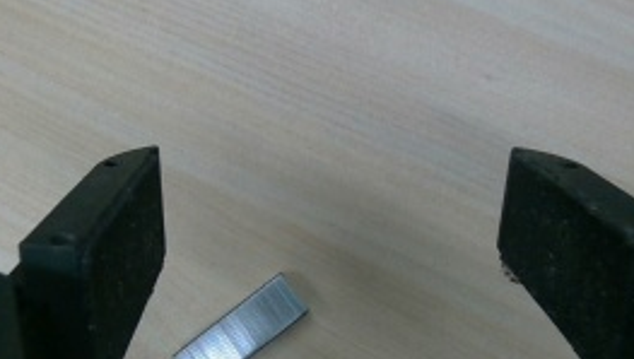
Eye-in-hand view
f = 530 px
**How far does the surface at (169, 251) lie from the point of view of this shot?
1. 14.9 centimeters 2. 32.2 centimeters**
1

**the depth at the surface at (355, 44)?
1. 10.2 centimeters 2. 4.3 centimeters 3. 6.6 centimeters 4. 15.5 centimeters**
4

**How far off is the staple strip at pixel (242, 350) from whoever took this picture?
1. 7.0 centimeters 2. 14.0 centimeters 3. 3.4 centimeters**
2

**the depth at the surface at (295, 280)?
1. 14.7 centimeters 2. 34.8 centimeters 3. 9.6 centimeters 4. 22.7 centimeters**
1

**Report the depth value at the surface at (254, 259).
1. 6.4 centimeters 2. 9.7 centimeters 3. 14.8 centimeters**
3

**Please tell me the depth of the surface at (27, 109) as seen from the camera.
1. 8.9 centimeters 2. 5.2 centimeters 3. 26.8 centimeters 4. 15.5 centimeters**
4

**Can you estimate how far the staple strip at pixel (242, 350) is from the surface at (254, 259)?
1. 4.6 centimeters 2. 2.4 centimeters**
2

